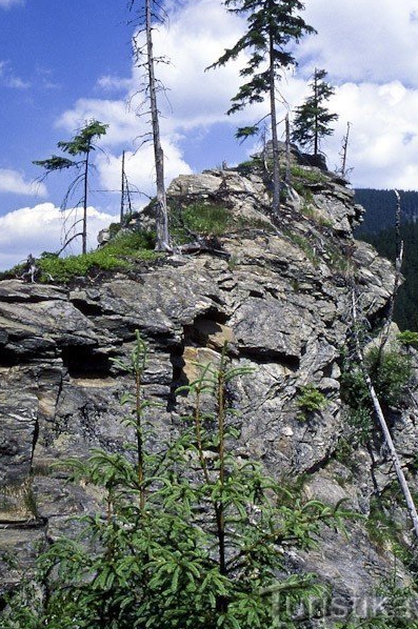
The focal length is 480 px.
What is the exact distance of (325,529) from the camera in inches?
618

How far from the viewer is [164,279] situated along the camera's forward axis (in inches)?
618

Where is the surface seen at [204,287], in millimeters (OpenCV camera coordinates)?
(-138, -945, 16453)

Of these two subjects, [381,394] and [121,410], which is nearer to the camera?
[121,410]

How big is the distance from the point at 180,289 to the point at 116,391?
4205 mm

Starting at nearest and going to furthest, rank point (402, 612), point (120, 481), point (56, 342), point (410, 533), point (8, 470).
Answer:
point (120, 481)
point (402, 612)
point (8, 470)
point (56, 342)
point (410, 533)

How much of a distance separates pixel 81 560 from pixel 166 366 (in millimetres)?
9437

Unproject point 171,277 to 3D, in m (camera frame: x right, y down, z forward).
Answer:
(-1.25, -1.26, 15.94)

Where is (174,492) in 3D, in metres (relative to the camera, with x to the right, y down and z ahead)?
(-0.30, 1.54, 4.36)

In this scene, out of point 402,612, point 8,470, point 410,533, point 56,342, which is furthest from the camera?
point 410,533

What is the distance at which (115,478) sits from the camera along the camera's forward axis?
464 centimetres

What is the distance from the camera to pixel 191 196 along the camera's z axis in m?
23.5

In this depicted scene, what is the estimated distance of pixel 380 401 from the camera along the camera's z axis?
20988 millimetres

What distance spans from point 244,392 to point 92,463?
1117cm

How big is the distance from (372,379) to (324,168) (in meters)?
19.5

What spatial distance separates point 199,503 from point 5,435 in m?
7.58

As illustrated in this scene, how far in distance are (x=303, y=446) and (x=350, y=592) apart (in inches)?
173

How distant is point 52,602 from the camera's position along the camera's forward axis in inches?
182

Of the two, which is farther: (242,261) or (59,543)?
(242,261)

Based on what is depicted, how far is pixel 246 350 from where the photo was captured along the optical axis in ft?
55.9

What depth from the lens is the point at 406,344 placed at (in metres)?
23.8

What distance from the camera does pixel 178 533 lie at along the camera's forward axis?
4.46m

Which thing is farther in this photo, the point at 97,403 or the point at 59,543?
the point at 97,403
